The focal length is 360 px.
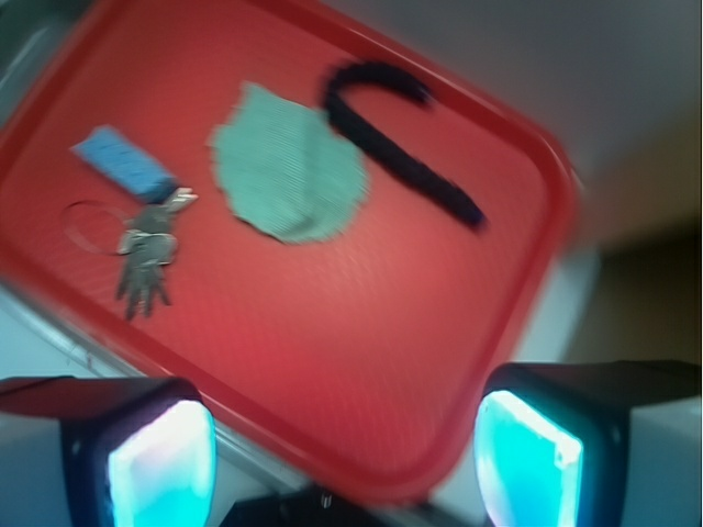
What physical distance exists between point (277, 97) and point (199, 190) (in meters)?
0.091

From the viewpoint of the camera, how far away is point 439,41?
281 mm

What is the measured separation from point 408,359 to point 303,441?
0.293 feet

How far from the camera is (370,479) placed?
23.5 cm

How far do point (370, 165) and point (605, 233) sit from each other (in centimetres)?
18.5

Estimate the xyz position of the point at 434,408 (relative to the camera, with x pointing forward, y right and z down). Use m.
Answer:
(0.248, 0.069, 0.097)

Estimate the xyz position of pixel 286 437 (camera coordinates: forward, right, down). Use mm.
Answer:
(235, -31, 111)

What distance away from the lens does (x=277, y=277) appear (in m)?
0.254

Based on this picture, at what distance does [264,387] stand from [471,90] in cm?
26.8

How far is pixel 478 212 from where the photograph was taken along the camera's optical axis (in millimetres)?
264

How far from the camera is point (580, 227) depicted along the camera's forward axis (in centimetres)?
26.3

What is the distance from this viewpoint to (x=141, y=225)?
25.0cm

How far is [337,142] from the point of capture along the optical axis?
268 mm

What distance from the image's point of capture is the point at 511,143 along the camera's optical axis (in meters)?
0.277

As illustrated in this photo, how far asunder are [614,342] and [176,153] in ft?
1.098

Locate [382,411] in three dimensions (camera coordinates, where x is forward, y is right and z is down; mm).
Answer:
(246, 33, 97)

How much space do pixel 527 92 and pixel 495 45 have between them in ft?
0.149

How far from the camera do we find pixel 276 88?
0.274 m
